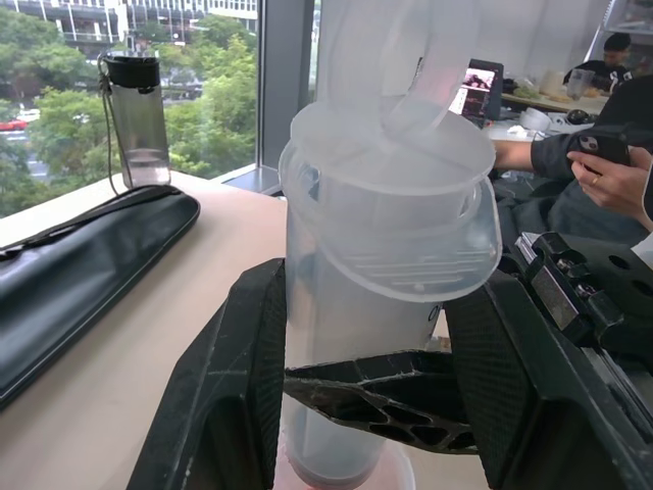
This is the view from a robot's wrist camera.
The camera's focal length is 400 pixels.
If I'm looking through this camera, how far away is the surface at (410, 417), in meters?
0.091 m.
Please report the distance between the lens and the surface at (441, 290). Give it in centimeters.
7.7 cm.
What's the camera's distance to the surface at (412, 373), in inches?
3.4 in.
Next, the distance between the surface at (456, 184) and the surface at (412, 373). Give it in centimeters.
4.1 cm.
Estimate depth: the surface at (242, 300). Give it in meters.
0.077 m.
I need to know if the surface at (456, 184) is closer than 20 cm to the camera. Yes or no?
Yes.
